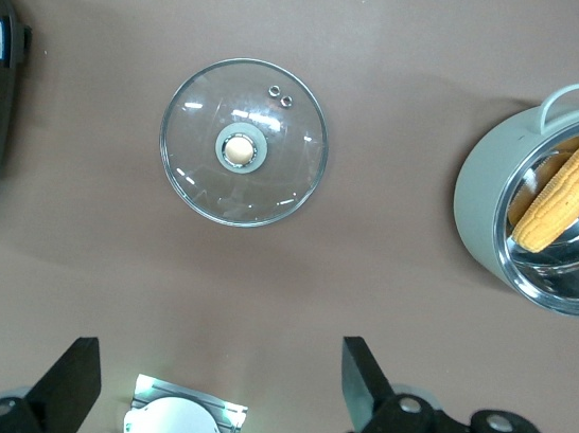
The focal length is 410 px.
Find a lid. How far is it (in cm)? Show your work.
Pixel: (244, 157)
Opposite edges: (244, 59), (244, 226)
Span in pixels = 226 − 59 = 167 px
True span ≈ 23.8 cm
Distance = focal length × true span ÷ span in pixels = 410 × 23.8 ÷ 167 = 58.4 cm
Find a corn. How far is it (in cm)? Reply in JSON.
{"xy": [553, 213], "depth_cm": 50.0}
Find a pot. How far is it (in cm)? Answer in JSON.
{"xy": [484, 213], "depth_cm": 48.5}
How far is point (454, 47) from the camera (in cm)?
53.6
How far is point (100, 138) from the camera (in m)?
0.602
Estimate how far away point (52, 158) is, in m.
0.615
